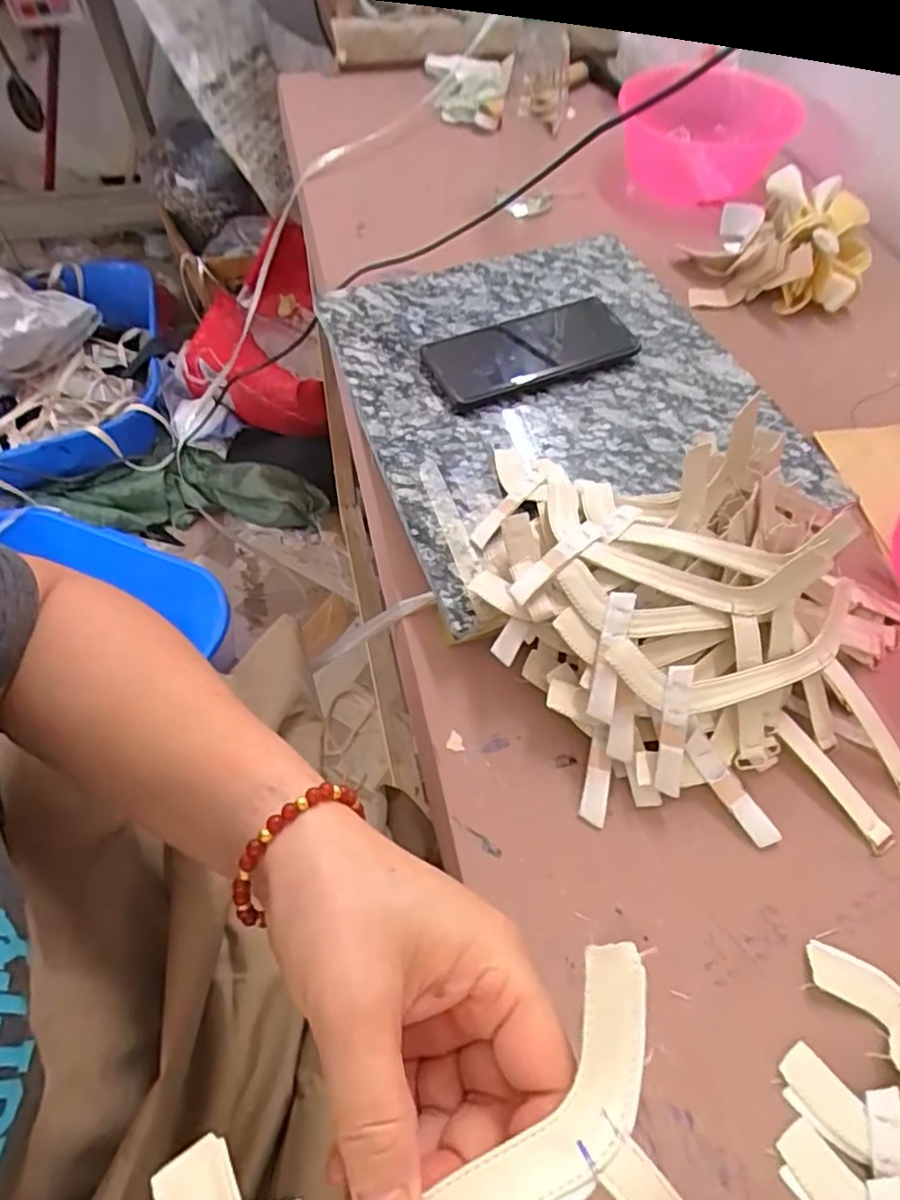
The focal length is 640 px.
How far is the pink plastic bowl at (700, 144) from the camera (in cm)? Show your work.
Opposite edges: (621, 110), (805, 110)
True size across the view ≈ 20.2 cm
Apparent size = 805 − 621 = 184 px
Distance from the camera = focal length × true size / apparent size = 640 × 20.2 / 184 = 70.3 cm
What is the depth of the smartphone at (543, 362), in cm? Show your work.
Opposite edges: (433, 384), (624, 325)
True size across the view ≈ 15.8 cm
Apparent size = √((624 − 433)² + (384 − 325)²) = 200 px
Distance from the camera = focal length × true size / apparent size = 640 × 15.8 / 200 = 50.6 cm
